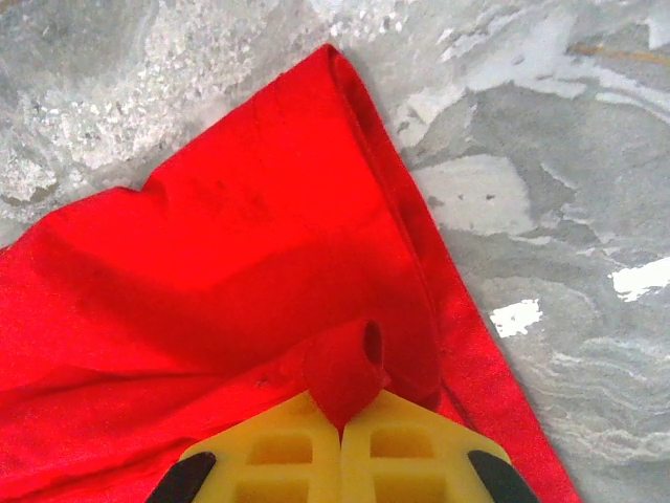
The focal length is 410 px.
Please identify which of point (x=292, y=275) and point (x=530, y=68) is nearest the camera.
Of point (x=292, y=275) and point (x=530, y=68), the camera is closer to point (x=530, y=68).

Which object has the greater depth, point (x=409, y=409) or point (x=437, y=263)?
Depth comparison of point (x=409, y=409) and point (x=437, y=263): the farther is point (x=437, y=263).

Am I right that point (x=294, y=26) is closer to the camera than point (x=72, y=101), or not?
Yes.

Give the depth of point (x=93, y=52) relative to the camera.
The depth of point (x=93, y=52) is 122 mm.

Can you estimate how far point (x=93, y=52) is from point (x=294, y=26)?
The real-world distance between point (x=294, y=26) and point (x=93, y=52) is approximately 68 mm.

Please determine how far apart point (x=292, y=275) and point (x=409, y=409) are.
A straight line from point (x=292, y=275) to point (x=409, y=409) would be 54 mm long.

